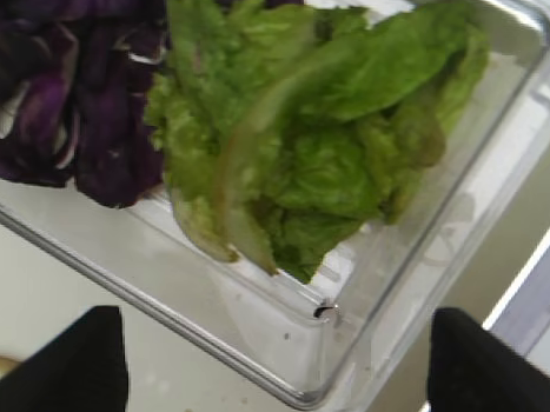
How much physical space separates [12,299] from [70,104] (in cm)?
9.1

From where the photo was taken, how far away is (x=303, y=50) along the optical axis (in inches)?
7.03

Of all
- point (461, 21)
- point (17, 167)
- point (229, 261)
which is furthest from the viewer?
point (229, 261)

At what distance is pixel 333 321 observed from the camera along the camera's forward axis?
0.732ft

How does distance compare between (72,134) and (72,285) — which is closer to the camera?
(72,134)

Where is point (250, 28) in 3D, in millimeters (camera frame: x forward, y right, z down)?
(180, -8, -56)

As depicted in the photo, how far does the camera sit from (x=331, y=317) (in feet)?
0.730

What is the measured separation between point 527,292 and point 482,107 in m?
0.070

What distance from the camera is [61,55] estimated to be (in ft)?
0.658

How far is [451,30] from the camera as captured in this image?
0.564ft

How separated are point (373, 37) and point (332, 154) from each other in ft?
0.127

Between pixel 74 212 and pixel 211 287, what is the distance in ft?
0.207

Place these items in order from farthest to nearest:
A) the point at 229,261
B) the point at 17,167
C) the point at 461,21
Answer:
the point at 229,261 → the point at 17,167 → the point at 461,21

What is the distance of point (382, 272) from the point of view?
21.5 centimetres

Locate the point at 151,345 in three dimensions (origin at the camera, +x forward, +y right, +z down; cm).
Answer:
(23.7, -5.0, 5.7)

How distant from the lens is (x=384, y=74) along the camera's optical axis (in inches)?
6.91

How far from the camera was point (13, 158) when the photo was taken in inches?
7.77

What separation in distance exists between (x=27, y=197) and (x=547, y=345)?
0.209 m

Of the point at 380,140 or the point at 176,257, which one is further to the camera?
the point at 176,257

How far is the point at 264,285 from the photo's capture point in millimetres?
224

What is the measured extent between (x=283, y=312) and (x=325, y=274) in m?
0.024

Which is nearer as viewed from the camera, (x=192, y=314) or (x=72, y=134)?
(x=72, y=134)

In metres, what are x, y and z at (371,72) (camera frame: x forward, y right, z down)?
(0.177, 0.030, -0.041)
